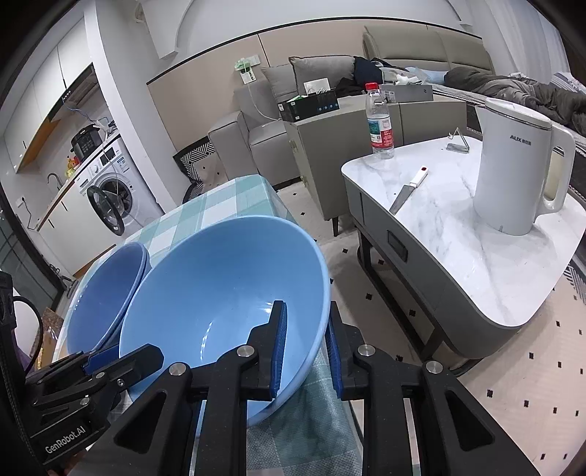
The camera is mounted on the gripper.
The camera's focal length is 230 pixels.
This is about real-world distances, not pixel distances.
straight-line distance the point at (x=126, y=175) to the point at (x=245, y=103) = 107 centimeters
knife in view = true
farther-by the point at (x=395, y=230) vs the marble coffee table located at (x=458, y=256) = 13 centimeters
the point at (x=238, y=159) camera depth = 118 centimeters
